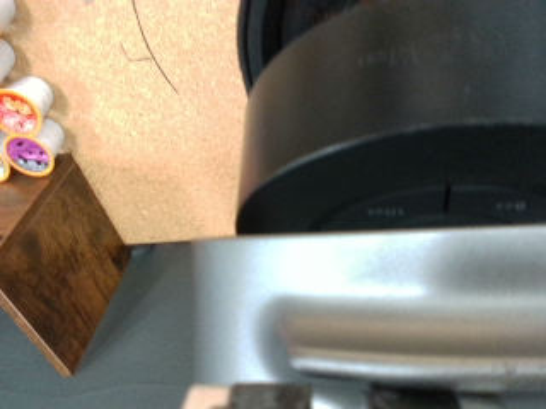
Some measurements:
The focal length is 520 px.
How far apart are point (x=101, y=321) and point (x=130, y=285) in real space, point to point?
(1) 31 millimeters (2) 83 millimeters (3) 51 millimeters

3

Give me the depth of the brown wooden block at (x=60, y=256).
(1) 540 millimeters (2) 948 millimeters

1

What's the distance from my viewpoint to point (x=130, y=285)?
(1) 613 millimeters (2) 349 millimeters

1

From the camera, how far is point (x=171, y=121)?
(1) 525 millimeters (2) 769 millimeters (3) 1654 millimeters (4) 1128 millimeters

1

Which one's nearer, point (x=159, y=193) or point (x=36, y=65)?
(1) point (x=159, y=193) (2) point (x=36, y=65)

2

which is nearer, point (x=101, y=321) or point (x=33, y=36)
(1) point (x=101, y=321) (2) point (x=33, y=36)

2

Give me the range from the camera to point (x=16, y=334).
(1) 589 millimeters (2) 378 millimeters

1

